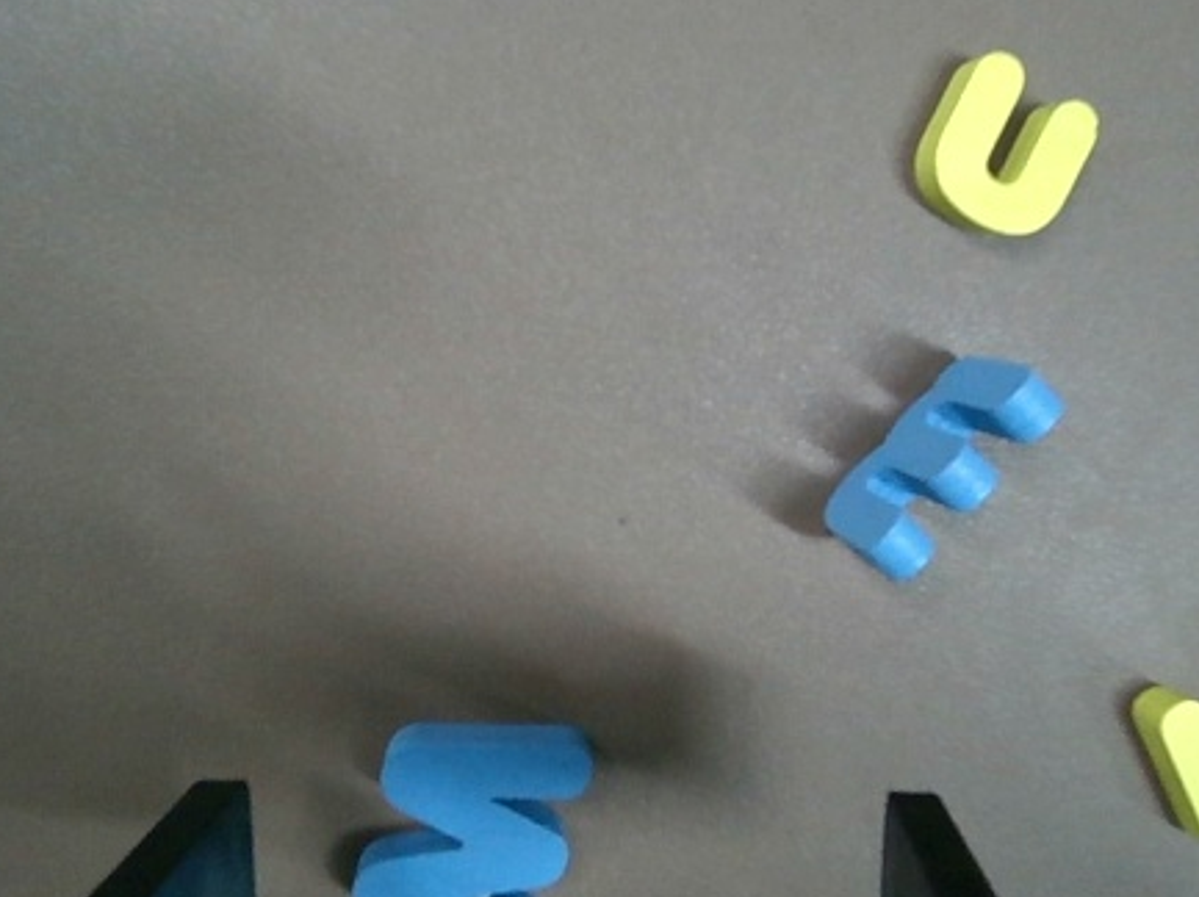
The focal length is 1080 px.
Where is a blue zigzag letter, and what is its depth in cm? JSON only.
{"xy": [447, 884], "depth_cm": 16.6}
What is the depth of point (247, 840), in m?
0.150
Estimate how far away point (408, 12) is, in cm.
15.2
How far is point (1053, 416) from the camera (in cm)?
15.4
